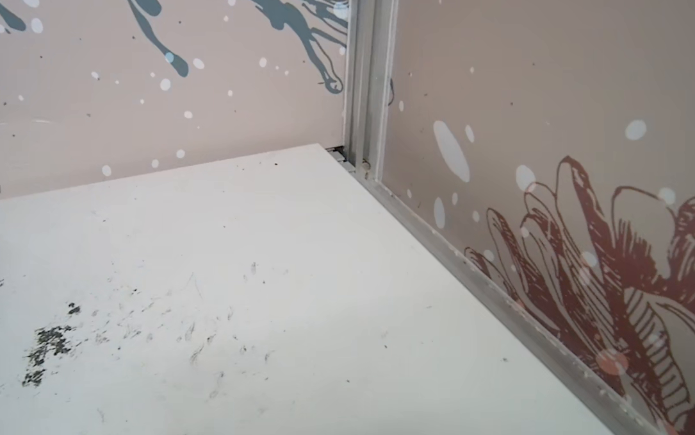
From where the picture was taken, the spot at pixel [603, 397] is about 0.307 m away.
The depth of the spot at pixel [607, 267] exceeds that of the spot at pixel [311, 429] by 0.079 m.
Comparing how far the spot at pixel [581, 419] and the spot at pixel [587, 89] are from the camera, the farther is the spot at pixel [587, 89].
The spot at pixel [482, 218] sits 0.397 m from the camera.
